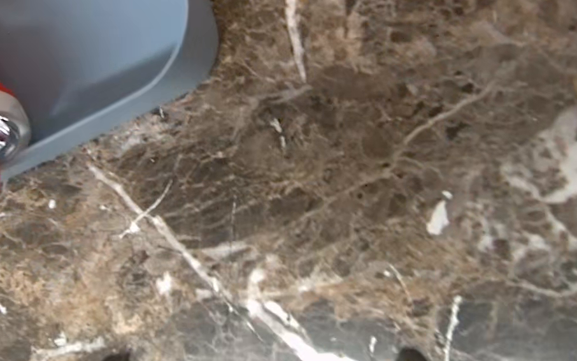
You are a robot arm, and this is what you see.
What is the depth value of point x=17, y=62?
About 20 centimeters

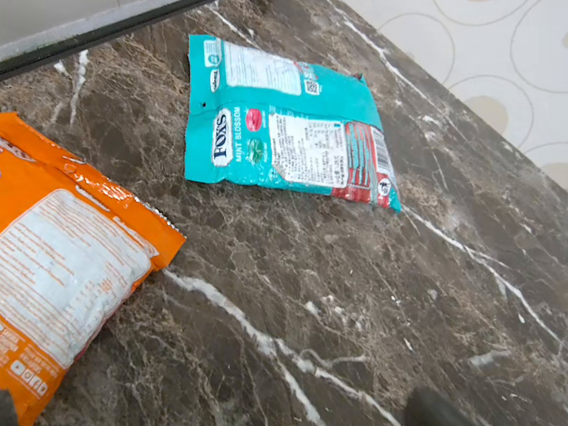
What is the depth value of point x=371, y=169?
About 30 centimeters

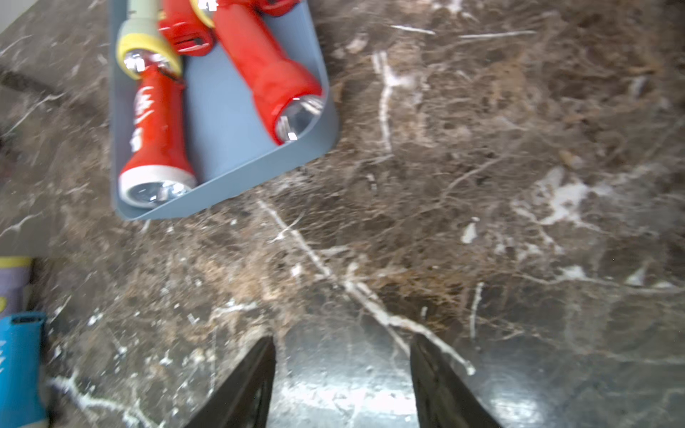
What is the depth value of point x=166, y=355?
About 20 centimeters

